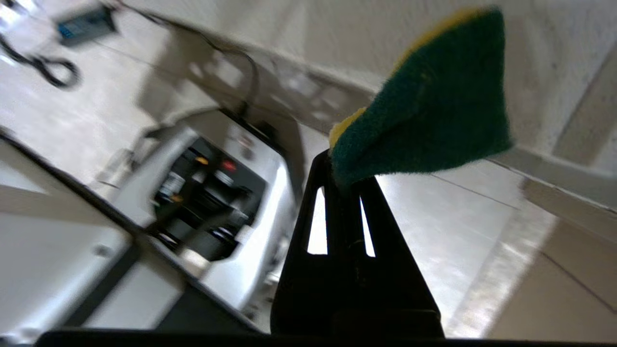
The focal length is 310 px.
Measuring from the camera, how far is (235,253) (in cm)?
90.6

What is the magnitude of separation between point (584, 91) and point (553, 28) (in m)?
0.05

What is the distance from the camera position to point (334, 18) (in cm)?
23.4

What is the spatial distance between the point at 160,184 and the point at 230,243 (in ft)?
0.91

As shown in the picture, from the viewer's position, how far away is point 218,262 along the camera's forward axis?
89.8 centimetres

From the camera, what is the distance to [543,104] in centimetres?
22.2

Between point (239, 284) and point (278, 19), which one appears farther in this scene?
point (239, 284)

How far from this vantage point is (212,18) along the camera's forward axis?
0.25 meters

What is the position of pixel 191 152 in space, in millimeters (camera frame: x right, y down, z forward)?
(-347, -65, 927)

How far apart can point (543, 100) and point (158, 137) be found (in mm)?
954

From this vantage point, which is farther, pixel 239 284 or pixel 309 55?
pixel 239 284

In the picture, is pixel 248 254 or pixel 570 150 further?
pixel 248 254

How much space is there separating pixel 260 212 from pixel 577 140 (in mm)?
782

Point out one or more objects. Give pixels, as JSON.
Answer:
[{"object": "sponge", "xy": [429, 111]}]

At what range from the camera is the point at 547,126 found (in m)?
0.22

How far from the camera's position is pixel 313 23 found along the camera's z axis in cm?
23.7

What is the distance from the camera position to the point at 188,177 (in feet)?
3.03

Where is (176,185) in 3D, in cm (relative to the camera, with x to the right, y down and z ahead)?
(-39.3, 3.4, 92.7)
